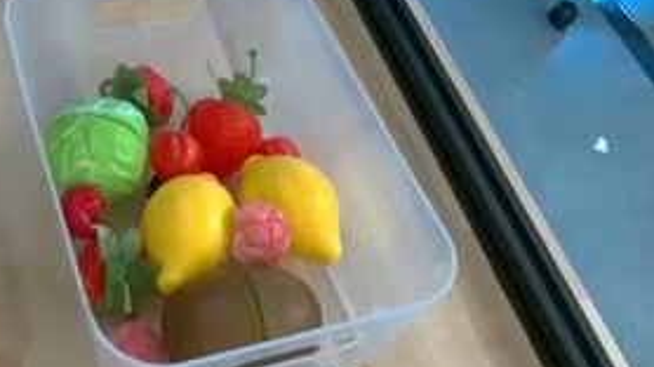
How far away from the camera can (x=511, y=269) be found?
1.282ft

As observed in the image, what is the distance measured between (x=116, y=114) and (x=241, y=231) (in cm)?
8.5

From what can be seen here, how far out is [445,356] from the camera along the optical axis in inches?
14.17

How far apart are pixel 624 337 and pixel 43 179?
1336mm

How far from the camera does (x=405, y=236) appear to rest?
0.334 meters

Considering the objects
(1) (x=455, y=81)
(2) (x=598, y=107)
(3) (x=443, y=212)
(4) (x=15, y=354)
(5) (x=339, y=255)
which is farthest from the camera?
(2) (x=598, y=107)

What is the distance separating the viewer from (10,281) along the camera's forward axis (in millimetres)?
323

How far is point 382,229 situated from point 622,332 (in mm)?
1271

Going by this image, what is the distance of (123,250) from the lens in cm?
32.3

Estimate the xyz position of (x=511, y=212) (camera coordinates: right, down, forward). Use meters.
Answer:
(0.090, 0.016, 0.405)

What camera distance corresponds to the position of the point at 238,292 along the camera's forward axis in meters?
0.306

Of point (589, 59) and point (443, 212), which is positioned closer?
point (443, 212)

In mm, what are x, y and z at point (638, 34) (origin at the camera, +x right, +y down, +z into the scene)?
(745, -354, 2073)

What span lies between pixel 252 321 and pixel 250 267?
30 millimetres

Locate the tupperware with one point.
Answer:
(224, 182)

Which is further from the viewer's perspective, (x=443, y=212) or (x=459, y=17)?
(x=459, y=17)

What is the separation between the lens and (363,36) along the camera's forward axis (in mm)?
482

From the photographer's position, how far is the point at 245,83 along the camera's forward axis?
397 millimetres
